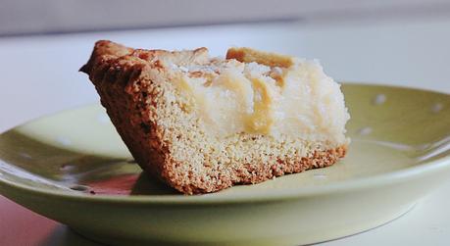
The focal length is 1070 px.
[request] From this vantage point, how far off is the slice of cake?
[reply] It's roughly 0.411 m from the lens.
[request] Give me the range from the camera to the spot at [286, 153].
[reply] Around 0.429 m.
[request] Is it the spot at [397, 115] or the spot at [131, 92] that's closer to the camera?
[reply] The spot at [131, 92].
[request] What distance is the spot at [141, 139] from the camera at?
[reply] About 0.407 m from the camera.
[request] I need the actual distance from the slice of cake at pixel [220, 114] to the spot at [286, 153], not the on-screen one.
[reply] Estimated: 0.036 m.
